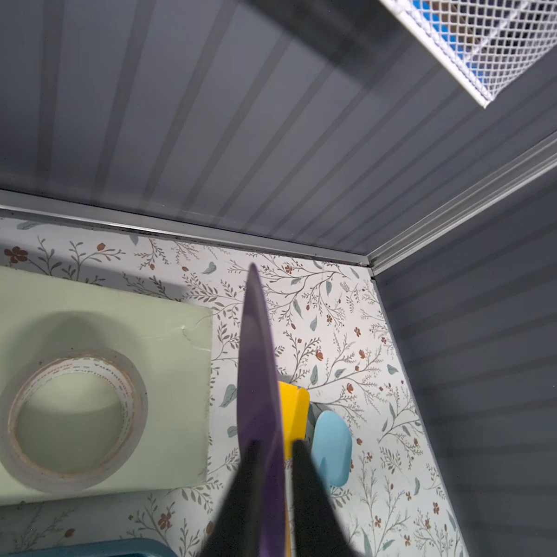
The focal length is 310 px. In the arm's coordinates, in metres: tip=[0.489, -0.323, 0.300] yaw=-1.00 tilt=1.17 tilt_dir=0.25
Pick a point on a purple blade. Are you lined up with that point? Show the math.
Purple blade: pixel (261, 426)
Where the gripper would land if lowered vertically: (274, 454)
Offset right in the image ≈ -0.001 m
Offset up in the image ≈ 0.009 m
Image right, in the arm's axes = (cos(yaw), sin(yaw)) = (cos(-1.00), sin(-1.00)) = (0.540, -0.841)
Image up, in the arm's axes = (-sin(yaw), cos(yaw)) = (0.841, 0.540)
Move = offset right * image right + offset up * image up = -0.001 * (0.540, -0.841) + 0.009 * (0.841, 0.540) = (0.007, 0.006) m
Goal = tip + move = (0.489, -0.323) + (0.007, 0.006) = (0.496, -0.317) m
Length of the move = sqrt(0.007^2 + 0.006^2) = 0.009 m
Lined up (within 0.02 m)? 0.009 < 0.02, so yes
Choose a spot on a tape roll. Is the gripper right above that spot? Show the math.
Tape roll: pixel (103, 362)
Where the gripper would land if lowered vertically: (274, 454)
Offset right in the image ≈ -0.030 m
Offset up in the image ≈ 0.080 m
Image right, in the arm's axes = (cos(yaw), sin(yaw)) = (cos(-1.00), sin(-1.00)) = (0.540, -0.841)
Image up, in the arm's axes = (-sin(yaw), cos(yaw)) = (0.841, 0.540)
Move = offset right * image right + offset up * image up = -0.030 * (0.540, -0.841) + 0.080 * (0.841, 0.540) = (0.051, 0.068) m
Goal = tip + move = (0.489, -0.323) + (0.051, 0.068) = (0.540, -0.255) m
Length of the move = sqrt(0.051^2 + 0.068^2) = 0.085 m
Lined up (within 0.02 m)? 0.085 >= 0.02, so no
